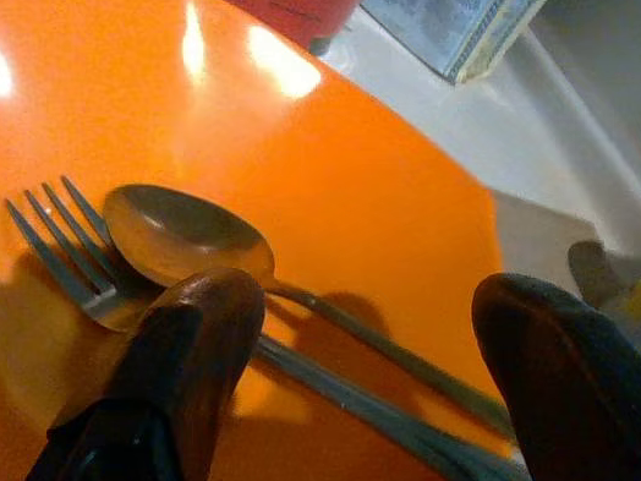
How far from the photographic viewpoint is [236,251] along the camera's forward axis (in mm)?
147

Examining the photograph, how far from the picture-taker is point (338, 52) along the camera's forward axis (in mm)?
343

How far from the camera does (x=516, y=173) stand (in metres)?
0.34

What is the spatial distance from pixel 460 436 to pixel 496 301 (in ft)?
0.12

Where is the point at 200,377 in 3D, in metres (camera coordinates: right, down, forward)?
(-0.017, 0.019, 0.069)

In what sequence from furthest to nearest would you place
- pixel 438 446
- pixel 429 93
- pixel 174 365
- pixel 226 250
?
pixel 429 93 > pixel 226 250 > pixel 438 446 > pixel 174 365

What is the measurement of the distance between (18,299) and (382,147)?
122 millimetres

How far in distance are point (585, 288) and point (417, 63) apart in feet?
0.69

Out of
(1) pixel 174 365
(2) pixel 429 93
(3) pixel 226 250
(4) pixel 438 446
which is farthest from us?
(2) pixel 429 93

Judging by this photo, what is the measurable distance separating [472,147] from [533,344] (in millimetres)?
281

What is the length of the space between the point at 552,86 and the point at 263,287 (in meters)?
0.39

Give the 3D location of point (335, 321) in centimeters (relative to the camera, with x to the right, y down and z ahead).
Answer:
(0.4, 2.3, 13.9)

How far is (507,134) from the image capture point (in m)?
0.38

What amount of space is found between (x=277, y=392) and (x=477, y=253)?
0.08m

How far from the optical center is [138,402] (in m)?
0.06

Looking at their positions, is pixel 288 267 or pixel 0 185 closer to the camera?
pixel 0 185

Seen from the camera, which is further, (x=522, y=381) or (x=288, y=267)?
(x=288, y=267)

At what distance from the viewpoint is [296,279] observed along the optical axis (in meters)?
0.15

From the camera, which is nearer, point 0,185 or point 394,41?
point 0,185

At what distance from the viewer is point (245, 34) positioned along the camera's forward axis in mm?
171

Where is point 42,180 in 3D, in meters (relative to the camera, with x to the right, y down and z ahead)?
(-0.069, -0.015, 0.123)

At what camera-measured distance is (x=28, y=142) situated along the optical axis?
12.5 centimetres

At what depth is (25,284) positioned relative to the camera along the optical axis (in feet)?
0.37
